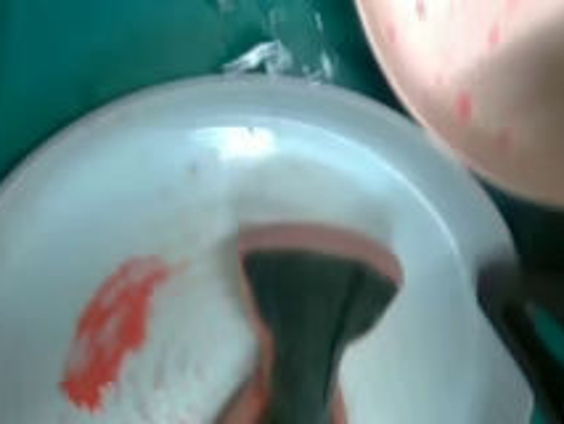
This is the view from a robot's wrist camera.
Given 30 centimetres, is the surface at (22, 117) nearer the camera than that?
Yes.
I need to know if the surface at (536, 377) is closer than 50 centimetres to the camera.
Yes.
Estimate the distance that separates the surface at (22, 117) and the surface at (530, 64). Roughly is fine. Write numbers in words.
Sixteen centimetres.
